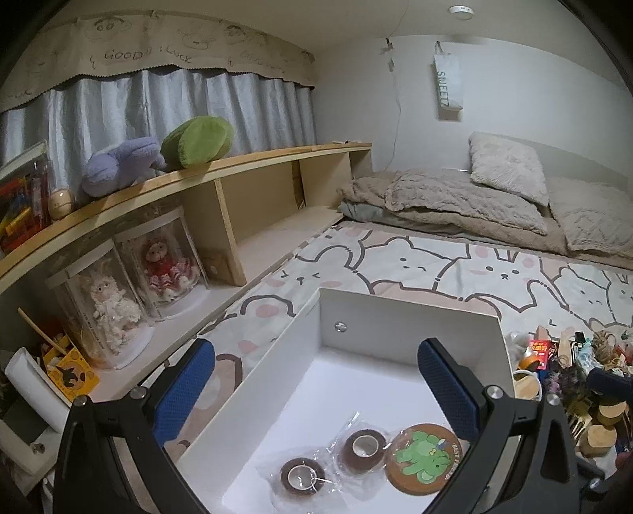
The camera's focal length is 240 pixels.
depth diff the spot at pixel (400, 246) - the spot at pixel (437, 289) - 7.7 inches
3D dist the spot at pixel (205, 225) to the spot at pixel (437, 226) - 29.2 inches
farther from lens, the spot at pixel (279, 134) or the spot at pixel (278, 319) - the spot at pixel (279, 134)
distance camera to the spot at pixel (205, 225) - 19.4 inches
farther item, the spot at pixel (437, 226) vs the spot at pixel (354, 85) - the spot at pixel (354, 85)
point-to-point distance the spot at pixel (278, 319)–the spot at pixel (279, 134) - 36.3 inches
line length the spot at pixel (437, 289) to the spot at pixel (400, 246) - 9.1 inches
